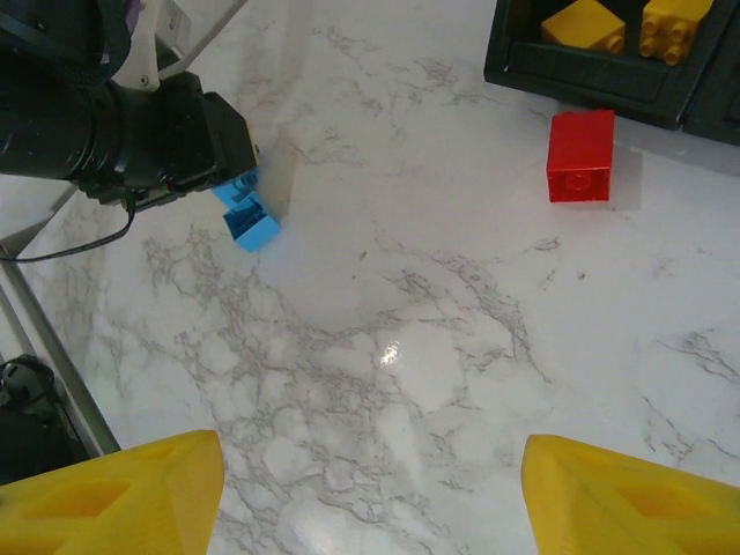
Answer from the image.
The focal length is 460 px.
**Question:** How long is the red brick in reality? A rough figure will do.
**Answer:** It's about 2 in long.

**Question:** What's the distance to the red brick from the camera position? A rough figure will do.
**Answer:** 9 in from the camera.

